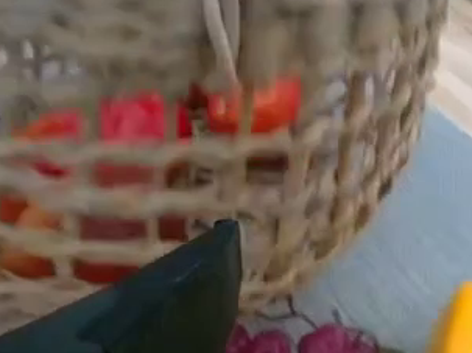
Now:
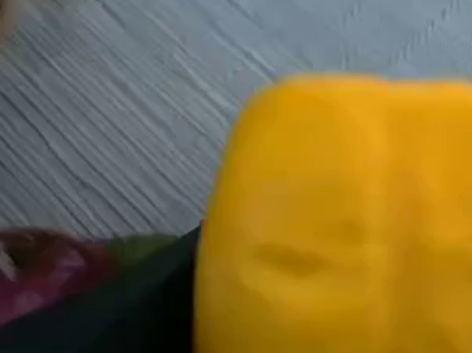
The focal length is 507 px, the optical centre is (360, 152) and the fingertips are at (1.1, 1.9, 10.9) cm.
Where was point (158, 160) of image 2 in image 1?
[384, 313]
